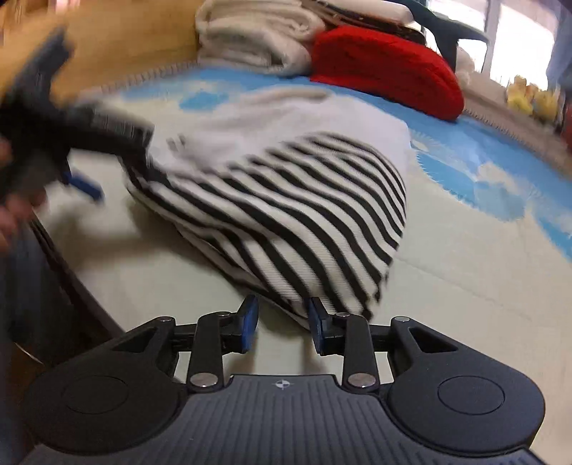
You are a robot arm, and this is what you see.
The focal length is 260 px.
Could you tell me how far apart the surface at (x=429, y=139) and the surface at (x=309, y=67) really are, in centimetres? Best guess: 60.6 centimetres.
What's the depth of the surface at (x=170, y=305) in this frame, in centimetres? About 20.4 centimetres.
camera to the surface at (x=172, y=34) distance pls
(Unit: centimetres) Estimated at 89.0 centimetres.
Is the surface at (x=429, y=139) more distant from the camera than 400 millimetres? Yes
